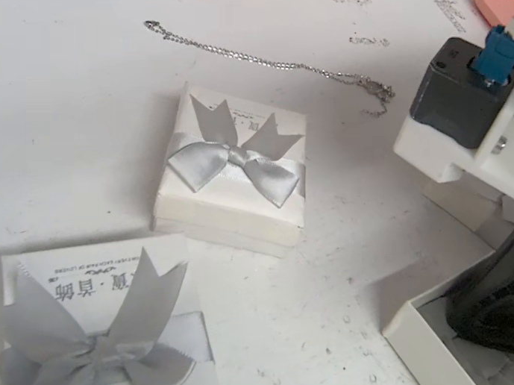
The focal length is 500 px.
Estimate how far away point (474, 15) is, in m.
0.496
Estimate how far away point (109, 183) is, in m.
0.273
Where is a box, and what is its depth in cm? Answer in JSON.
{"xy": [222, 210], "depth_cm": 24.3}
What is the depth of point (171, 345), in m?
0.193
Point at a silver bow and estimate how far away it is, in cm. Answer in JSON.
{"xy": [53, 362], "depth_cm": 17.6}
